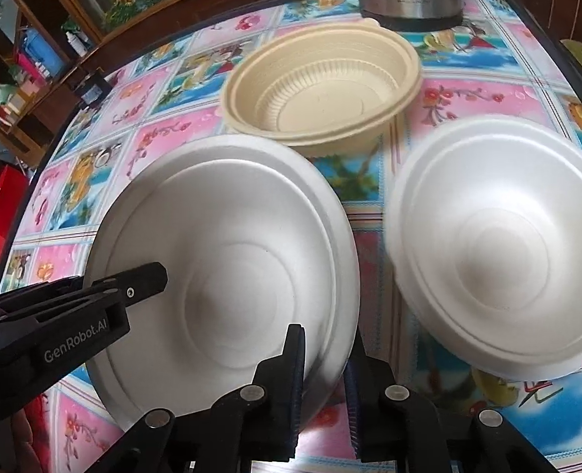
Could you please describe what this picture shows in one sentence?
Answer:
A black gripper is at a tilted white bowl on a colourful patterned surface, with a cream bowl and another white bowl nearby.
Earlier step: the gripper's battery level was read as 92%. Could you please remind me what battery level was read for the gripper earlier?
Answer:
92%
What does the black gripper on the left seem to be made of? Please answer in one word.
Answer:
Plastic
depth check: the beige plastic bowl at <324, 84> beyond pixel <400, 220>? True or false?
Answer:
True.
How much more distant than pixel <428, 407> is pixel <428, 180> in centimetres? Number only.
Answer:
7.3
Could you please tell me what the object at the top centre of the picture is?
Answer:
A cream-coloured bowl
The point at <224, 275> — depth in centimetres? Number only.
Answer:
17.7
